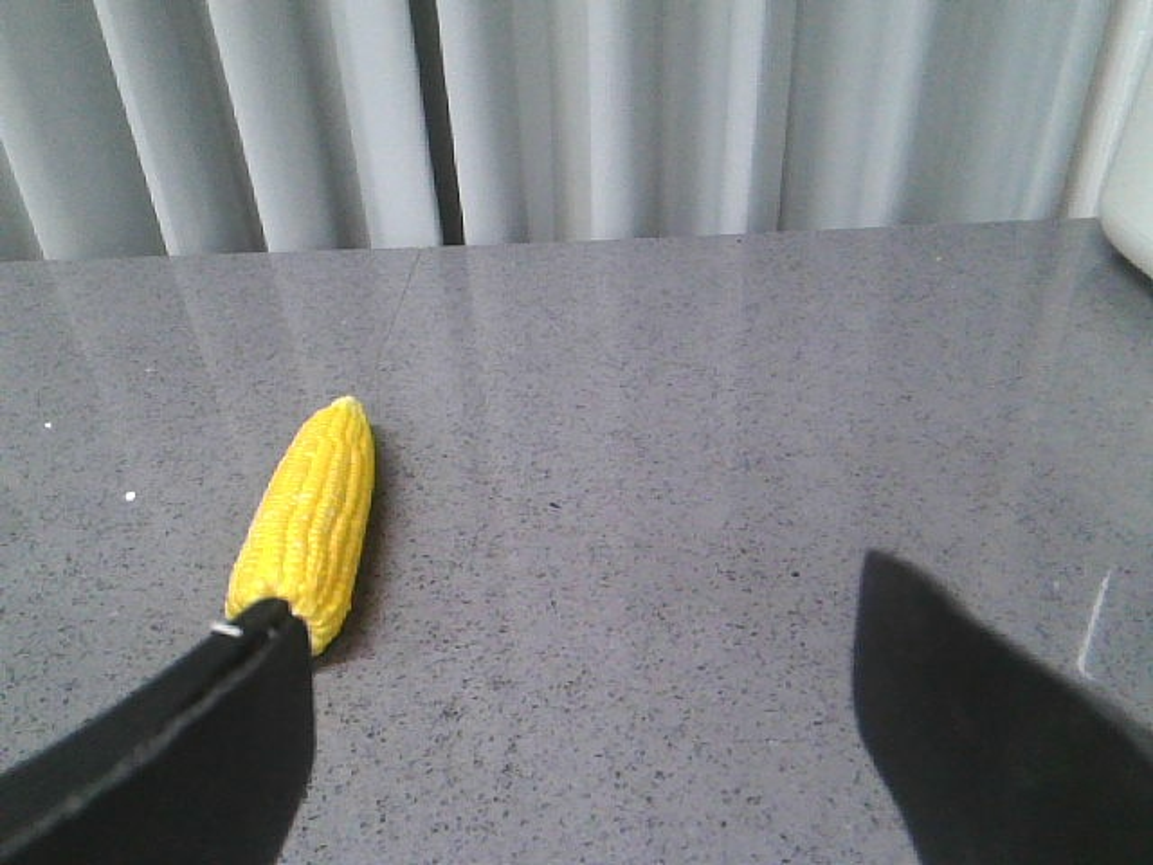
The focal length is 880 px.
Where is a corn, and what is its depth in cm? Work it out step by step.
Pixel: (298, 557)
Edge pixels: (263, 498), (362, 537)
Apparent span = √((362 - 263)² + (537 - 498)²) = 106 px
Real span ≈ 4.7 cm
Depth = focal length · real span / apparent span = 880 · 4.7 / 106 = 39.0 cm
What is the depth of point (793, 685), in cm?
36.1
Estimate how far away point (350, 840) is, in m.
0.313
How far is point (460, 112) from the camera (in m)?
0.716
